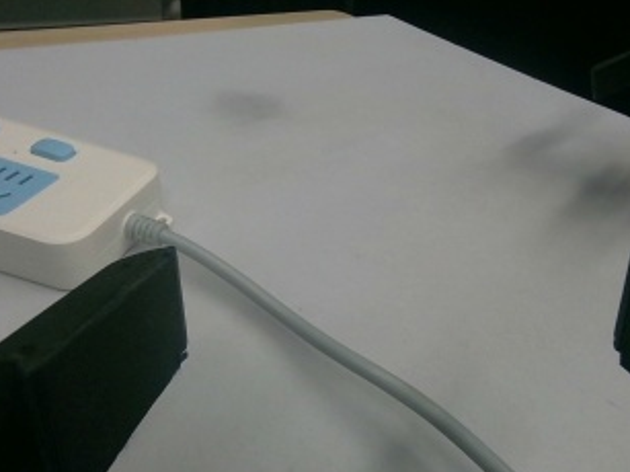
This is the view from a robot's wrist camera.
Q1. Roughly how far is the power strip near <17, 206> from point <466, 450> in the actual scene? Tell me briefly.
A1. Somewhere around 200 mm.

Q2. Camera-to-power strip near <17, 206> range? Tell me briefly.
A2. I'd say 195 mm.

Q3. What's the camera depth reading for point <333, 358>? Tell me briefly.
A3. Estimated at 176 mm.

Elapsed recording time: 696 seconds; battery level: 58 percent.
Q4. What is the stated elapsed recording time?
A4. 696 seconds

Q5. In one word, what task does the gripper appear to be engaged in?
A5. Reaching

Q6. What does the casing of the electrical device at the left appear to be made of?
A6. The casing appears to be made of plastic.

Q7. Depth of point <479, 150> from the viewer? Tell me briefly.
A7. Roughly 369 mm from the viewpoint.

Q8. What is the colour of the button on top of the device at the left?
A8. Light blue

